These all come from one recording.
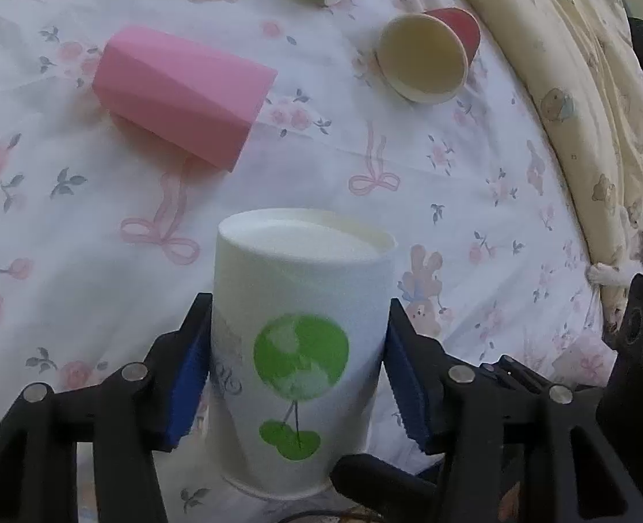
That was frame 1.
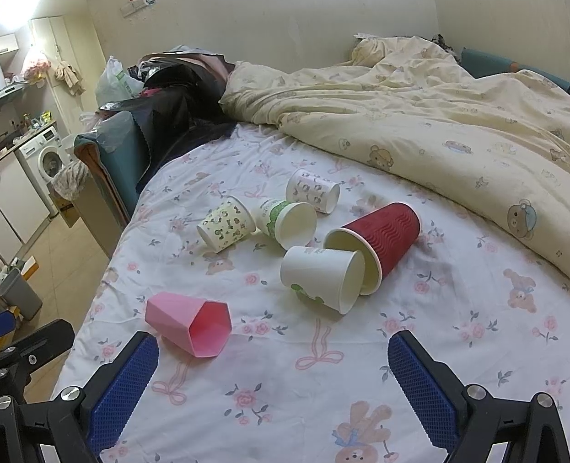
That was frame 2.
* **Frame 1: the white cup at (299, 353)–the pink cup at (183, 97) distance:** 14 cm
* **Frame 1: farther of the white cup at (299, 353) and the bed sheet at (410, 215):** the bed sheet
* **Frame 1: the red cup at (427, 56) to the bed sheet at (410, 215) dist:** 14 cm
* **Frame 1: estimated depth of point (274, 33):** 24 cm
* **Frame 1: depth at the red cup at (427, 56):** 26 cm
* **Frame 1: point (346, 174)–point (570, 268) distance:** 38 cm
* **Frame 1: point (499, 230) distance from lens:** 35 cm
